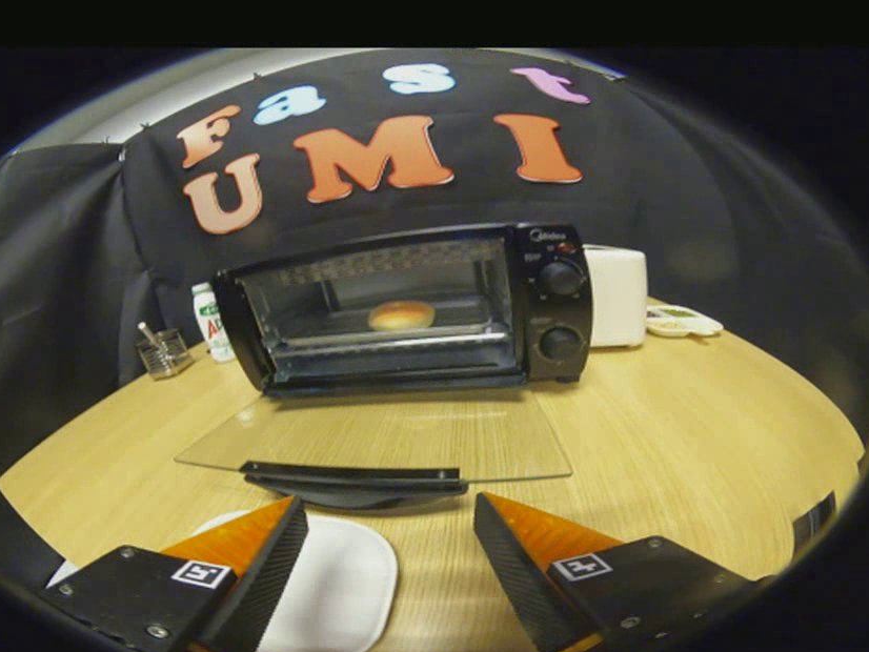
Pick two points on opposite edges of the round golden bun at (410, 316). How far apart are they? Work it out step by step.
Physical size ≈ 7.5 cm
Endpoints: (368, 316), (435, 316)
Size in pixels = 435 − 368 = 67 px
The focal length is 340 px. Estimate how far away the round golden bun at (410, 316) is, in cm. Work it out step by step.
Depth = focal length × physical size / size in pixels = 340 × 7.5 / 67 = 38.1 cm
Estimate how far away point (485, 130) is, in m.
0.563
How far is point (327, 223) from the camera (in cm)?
81.1
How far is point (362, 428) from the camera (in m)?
0.319
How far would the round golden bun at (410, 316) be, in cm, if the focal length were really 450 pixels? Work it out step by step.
Depth = focal length × physical size / size in pixels = 450 × 7.5 / 67 = 50.4 cm
